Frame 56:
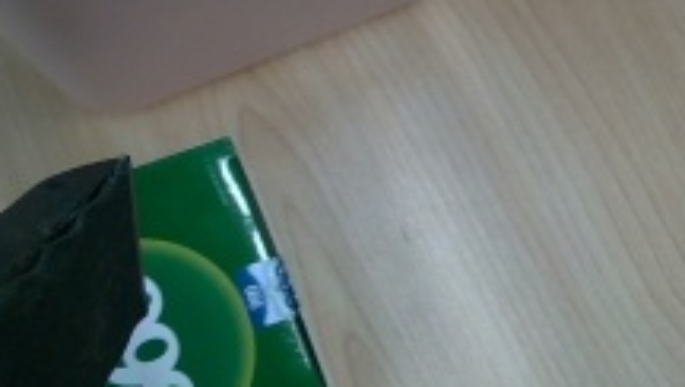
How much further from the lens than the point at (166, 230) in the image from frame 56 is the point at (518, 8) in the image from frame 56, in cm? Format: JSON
{"estimate_cm": 10.1}
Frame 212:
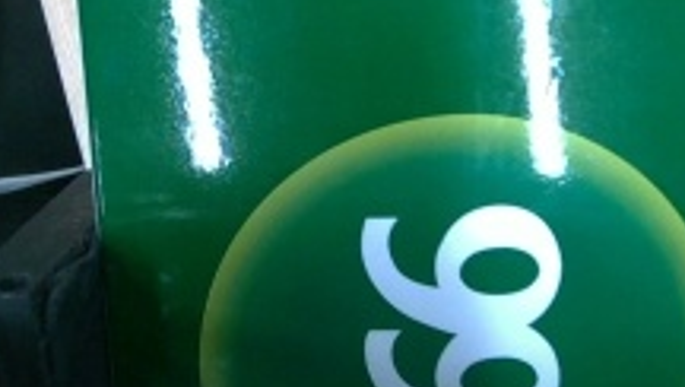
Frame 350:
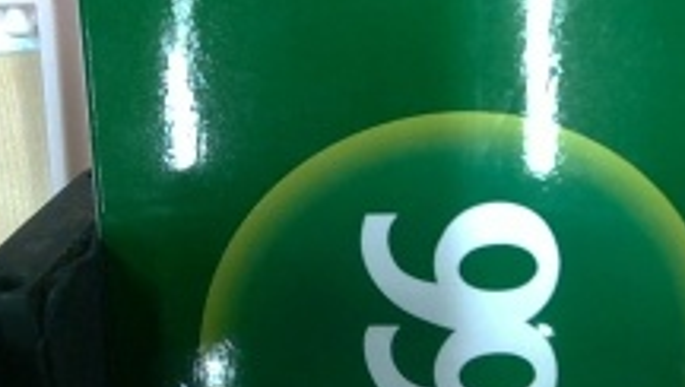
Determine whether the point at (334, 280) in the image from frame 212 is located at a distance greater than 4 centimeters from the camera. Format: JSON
{"estimate": true}
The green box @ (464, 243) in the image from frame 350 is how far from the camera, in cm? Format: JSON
{"estimate_cm": 7.2}
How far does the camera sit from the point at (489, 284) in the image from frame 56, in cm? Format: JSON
{"estimate_cm": 25.3}
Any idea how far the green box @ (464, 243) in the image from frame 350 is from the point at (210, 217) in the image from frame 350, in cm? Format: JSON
{"estimate_cm": 2.7}
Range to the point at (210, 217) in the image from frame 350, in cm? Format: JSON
{"estimate_cm": 7.4}
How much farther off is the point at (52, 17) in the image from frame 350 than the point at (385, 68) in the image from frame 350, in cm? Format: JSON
{"estimate_cm": 4.9}
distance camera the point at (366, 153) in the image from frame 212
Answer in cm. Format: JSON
{"estimate_cm": 7.0}
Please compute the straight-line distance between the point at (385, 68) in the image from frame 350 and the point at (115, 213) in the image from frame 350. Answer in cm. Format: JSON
{"estimate_cm": 3.3}
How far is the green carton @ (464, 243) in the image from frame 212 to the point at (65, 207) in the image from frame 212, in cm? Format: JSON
{"estimate_cm": 4.7}
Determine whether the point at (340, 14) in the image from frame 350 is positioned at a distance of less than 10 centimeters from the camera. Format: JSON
{"estimate": true}
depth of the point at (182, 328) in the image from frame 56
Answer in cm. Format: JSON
{"estimate_cm": 16.7}
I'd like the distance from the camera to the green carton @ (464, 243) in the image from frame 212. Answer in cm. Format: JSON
{"estimate_cm": 7.2}
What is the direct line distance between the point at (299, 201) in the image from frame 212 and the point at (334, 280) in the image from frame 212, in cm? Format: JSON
{"estimate_cm": 0.9}
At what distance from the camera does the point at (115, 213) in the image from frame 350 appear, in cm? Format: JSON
{"estimate_cm": 7.5}
